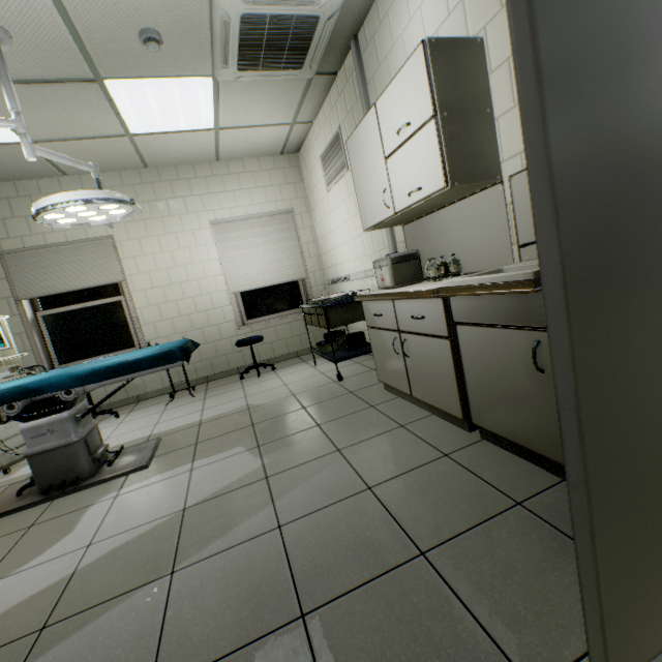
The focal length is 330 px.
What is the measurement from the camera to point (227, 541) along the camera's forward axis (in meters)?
1.62

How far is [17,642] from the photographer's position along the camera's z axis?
51.9 inches

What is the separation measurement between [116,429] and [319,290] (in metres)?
3.51

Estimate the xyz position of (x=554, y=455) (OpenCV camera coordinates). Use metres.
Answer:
(1.02, 0.57, 1.50)

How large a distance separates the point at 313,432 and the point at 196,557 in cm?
119

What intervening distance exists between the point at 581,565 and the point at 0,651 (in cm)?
208

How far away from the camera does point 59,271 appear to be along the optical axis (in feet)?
14.9

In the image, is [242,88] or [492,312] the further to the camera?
[242,88]

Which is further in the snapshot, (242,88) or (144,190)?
(144,190)

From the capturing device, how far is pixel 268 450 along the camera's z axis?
8.16 ft

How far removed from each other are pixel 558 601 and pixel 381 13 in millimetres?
3834

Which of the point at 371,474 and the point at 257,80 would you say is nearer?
the point at 371,474

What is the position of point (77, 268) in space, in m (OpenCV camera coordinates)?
(-3.54, -0.87, 4.61)

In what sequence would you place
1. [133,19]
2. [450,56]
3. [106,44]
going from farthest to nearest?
[106,44], [133,19], [450,56]

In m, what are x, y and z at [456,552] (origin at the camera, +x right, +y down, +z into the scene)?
(0.49, 0.86, 1.29)

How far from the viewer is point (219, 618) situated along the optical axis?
1233 mm

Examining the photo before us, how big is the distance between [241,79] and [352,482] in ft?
12.2

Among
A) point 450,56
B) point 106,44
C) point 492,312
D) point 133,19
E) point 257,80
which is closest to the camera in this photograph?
point 492,312

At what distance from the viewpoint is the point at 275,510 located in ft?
5.83

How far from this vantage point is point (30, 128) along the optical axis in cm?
338

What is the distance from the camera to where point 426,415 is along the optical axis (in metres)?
2.49

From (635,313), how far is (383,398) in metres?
2.36

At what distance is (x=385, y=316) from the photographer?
271 cm
